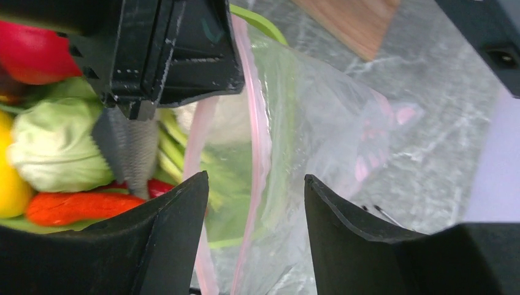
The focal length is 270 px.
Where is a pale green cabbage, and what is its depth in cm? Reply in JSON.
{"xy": [54, 157], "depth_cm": 23.4}
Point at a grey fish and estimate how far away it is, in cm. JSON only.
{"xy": [125, 137], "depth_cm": 26.5}
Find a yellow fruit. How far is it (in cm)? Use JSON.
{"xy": [16, 192], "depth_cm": 26.3}
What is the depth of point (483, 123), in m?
0.601
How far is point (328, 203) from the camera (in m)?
0.098
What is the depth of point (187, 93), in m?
0.146
